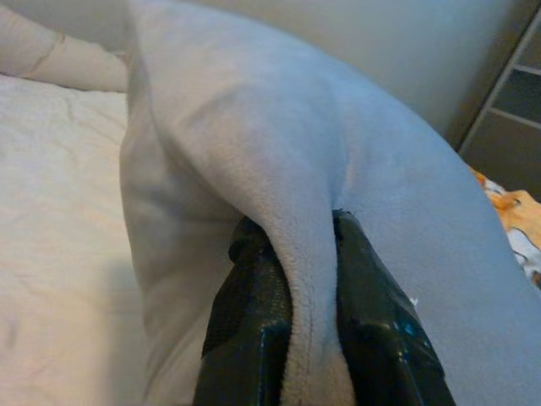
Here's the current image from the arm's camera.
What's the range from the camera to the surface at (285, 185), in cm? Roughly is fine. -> 7 cm
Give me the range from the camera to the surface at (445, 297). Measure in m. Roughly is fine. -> 0.10 m
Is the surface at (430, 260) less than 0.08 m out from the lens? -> no
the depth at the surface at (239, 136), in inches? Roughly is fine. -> 3 in
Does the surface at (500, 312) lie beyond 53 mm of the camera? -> yes
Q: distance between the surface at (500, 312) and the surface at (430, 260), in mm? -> 26 mm
